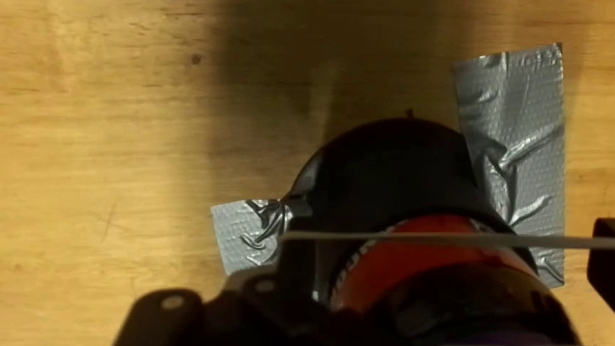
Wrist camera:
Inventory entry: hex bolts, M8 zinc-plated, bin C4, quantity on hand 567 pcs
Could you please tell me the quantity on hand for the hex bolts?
567 pcs
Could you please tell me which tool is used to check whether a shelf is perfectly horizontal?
A spirit level
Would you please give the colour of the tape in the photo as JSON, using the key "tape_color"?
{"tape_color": "silver"}
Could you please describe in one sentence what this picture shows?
A rounded black object with a red-orange part sits on a wooden surface, with pieces of silver tape beside it, a thin pale strip across it and dark gripper-like parts near the edges.
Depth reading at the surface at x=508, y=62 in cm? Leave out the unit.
21.7
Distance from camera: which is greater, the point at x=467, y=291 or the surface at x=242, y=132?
surface at x=242, y=132
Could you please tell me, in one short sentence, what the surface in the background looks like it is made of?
It looks like it is made of wood.
